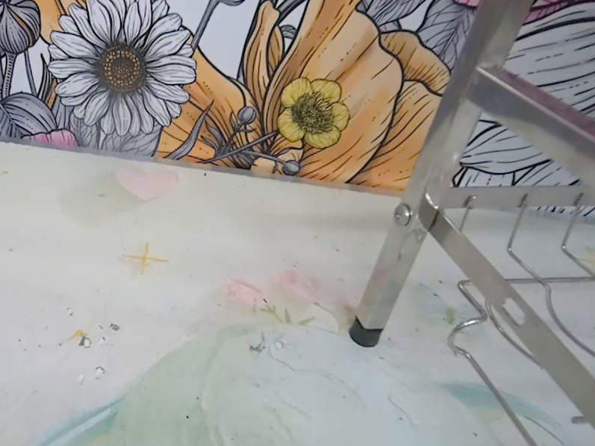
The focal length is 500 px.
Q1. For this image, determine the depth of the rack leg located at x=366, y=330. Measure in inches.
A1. 11.9

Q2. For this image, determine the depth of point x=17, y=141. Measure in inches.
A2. 16.6

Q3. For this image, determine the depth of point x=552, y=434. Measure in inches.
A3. 11.6

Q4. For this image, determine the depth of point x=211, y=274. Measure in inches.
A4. 12.5

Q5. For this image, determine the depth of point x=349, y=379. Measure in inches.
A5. 11.2

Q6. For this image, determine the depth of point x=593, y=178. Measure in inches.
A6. 7.4

